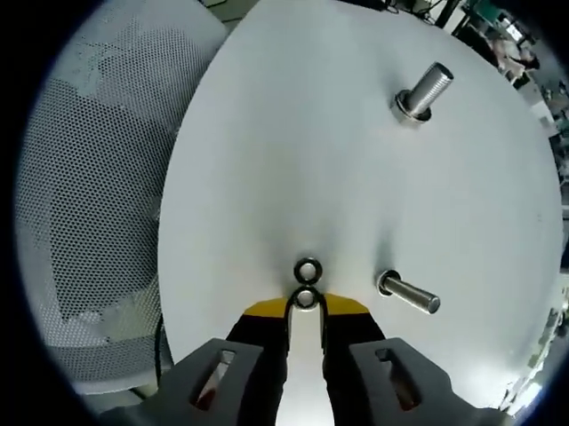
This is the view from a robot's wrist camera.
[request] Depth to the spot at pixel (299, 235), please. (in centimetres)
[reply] 12.9
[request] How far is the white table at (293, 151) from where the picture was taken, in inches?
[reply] 5.3
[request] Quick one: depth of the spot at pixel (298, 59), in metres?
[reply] 0.147
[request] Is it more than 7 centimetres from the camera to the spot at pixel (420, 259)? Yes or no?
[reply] yes
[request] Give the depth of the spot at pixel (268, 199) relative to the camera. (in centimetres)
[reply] 13.2
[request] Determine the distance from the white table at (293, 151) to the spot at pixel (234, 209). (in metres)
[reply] 0.061
